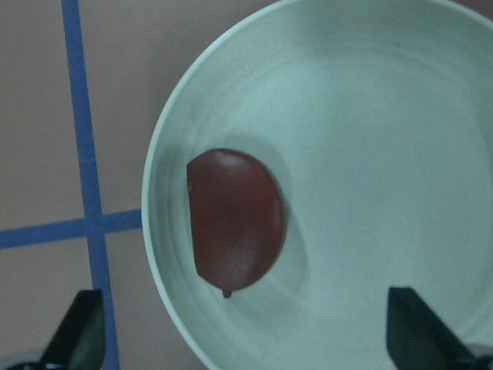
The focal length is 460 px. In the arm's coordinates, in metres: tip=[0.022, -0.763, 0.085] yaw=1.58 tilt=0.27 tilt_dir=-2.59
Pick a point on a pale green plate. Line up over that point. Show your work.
Pale green plate: at (376, 95)
Spot straight below the gripper: (247, 280)
Gap right in the picture: about 0.064 m
Gap up in the picture: about 0.083 m
Picture right, in the arm's axes = (cos(yaw), sin(yaw)) = (cos(1.58), sin(1.58)) = (-0.009, 1.000)
Picture up, in the arm's axes = (-sin(yaw), cos(yaw)) = (-1.000, -0.009)
Move = gap right * picture right + gap up * picture up = 0.064 * (-0.009, 1.000) + 0.083 * (-1.000, -0.009) = (-0.084, 0.063) m
Goal = tip + move = (0.022, -0.763) + (-0.084, 0.063) = (-0.062, -0.700) m
Distance to move = sqrt((-0.084)^2 + 0.063^2) = 0.105 m
Lined up to begin with (within 0.02 m)? 0.105 >= 0.02, so no
